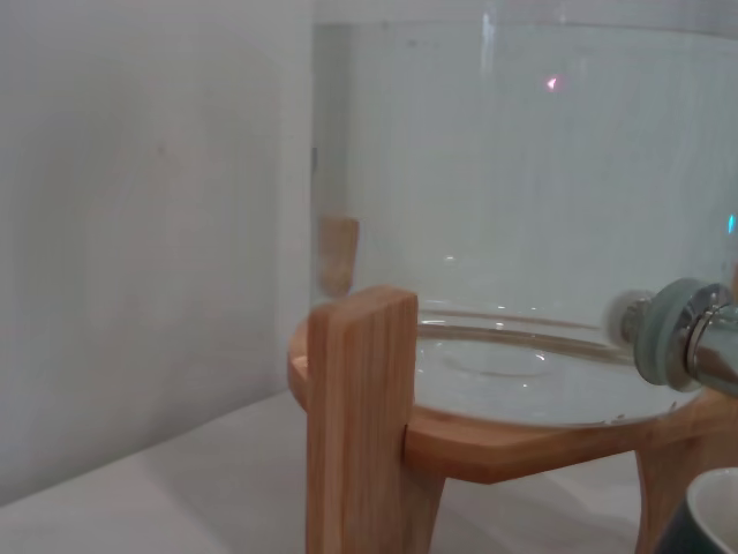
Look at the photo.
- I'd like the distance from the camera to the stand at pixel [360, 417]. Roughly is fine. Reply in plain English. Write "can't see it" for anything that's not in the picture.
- Close to 19 centimetres.
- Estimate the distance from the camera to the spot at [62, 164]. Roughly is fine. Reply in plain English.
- Approximately 33 centimetres.
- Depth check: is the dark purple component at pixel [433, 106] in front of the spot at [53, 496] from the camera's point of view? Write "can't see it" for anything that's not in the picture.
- can't see it
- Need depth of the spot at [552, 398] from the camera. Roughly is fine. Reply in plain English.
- Roughly 22 centimetres from the viewpoint.
